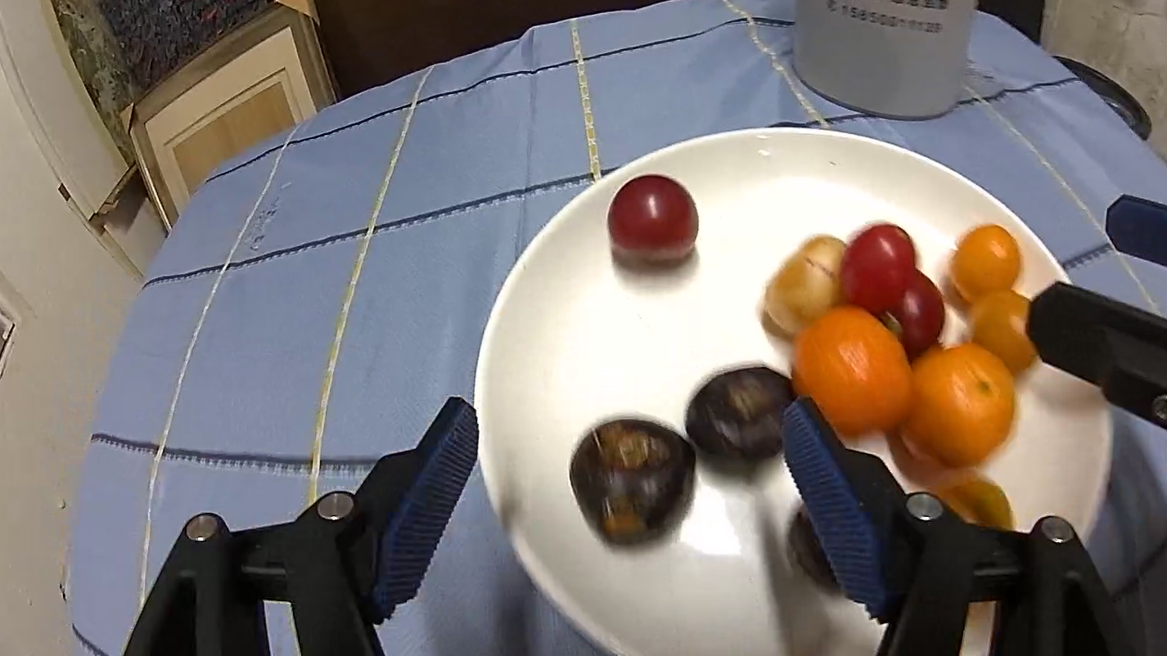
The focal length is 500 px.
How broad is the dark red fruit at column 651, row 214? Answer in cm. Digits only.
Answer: 3.9
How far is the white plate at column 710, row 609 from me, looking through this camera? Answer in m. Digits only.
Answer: 0.137
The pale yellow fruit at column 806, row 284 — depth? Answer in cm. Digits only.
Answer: 17.4
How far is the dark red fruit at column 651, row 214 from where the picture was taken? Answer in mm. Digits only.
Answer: 209
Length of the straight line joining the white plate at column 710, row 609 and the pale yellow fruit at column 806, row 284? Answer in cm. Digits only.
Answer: 11.8
